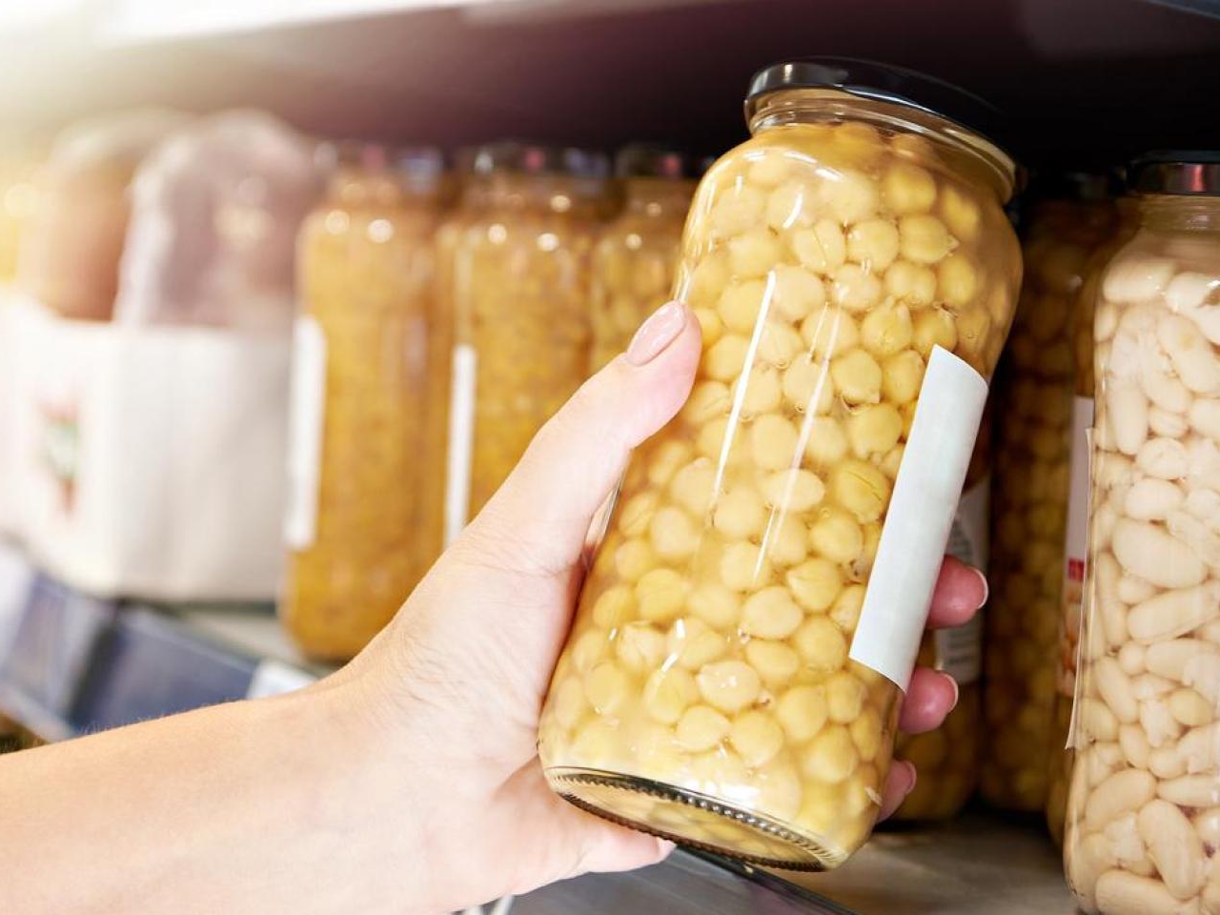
### The length of the white label on jar @ column 918, row 516 is what? I need it in centimeters. Leave out the unit.
7.6

